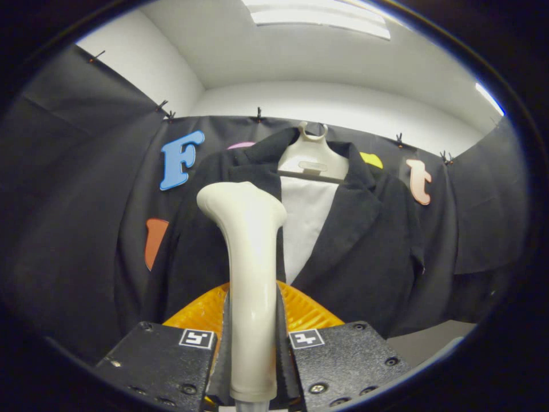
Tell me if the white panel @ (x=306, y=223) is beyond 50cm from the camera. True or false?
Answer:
false
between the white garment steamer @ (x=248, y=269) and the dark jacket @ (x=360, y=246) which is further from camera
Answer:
the dark jacket
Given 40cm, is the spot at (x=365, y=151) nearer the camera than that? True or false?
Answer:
false
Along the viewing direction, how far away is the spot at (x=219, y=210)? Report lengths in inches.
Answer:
roughly 5.6in
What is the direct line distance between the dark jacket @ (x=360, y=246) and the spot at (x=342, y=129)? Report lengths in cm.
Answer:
roughly 89.1cm
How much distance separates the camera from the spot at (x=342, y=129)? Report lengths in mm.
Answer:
roughly 879mm
